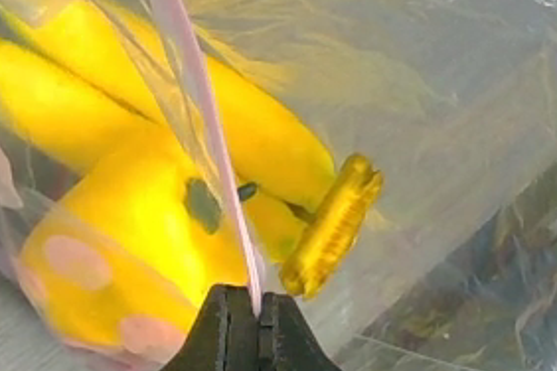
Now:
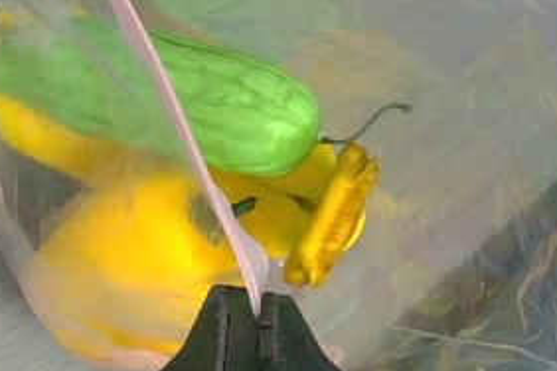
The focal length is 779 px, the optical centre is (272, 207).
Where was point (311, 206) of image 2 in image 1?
[307, 215]
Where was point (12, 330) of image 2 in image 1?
out of view
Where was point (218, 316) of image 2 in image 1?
on the gripper
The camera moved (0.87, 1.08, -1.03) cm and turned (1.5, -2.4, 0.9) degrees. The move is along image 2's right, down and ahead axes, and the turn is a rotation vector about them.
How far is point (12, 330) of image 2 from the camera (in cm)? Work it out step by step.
Match in image 1: out of view, so can't triangulate
Estimated depth ≈ 41.1 cm
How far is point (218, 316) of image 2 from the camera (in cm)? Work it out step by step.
Match in image 1: it moves with the camera, so can't triangulate
Estimated depth ≈ 12.9 cm
